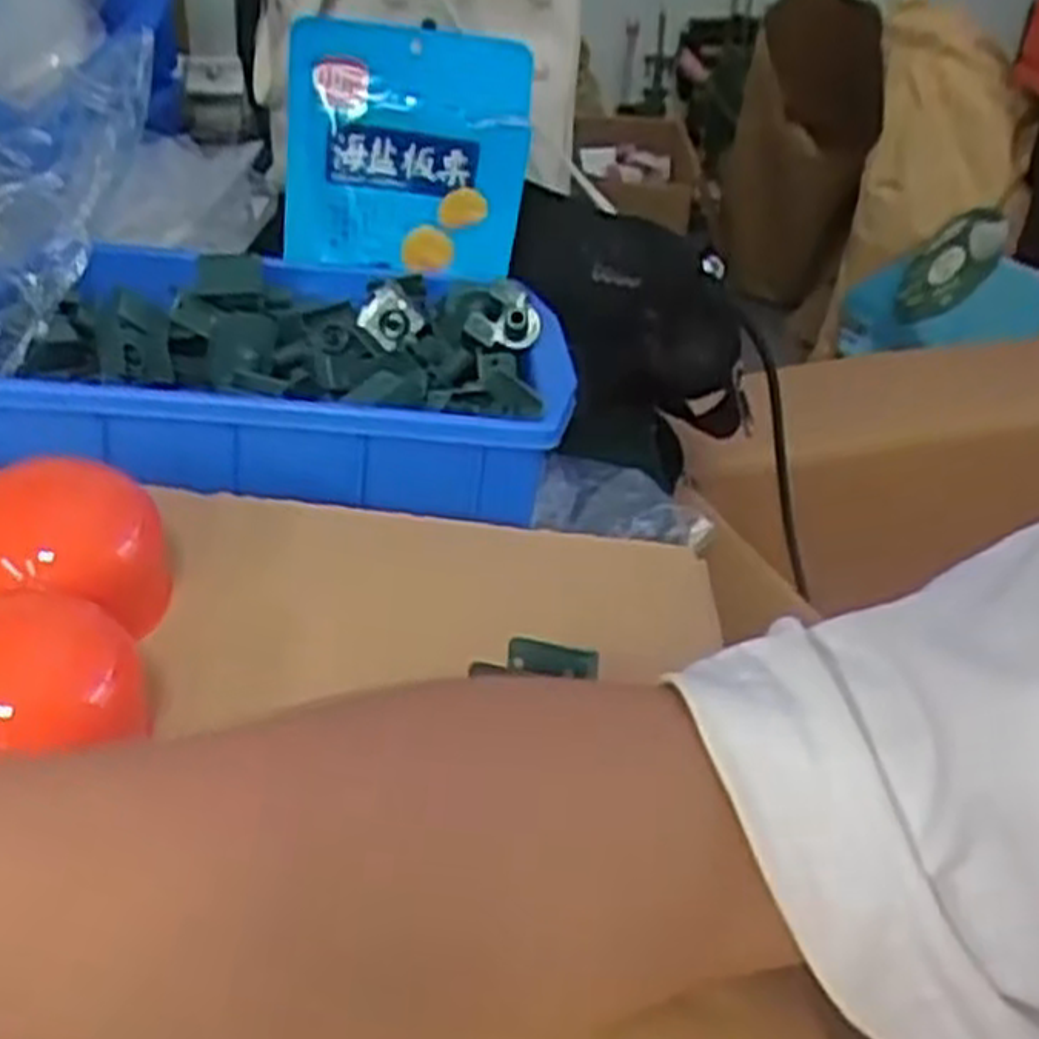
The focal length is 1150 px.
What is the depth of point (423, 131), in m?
0.532
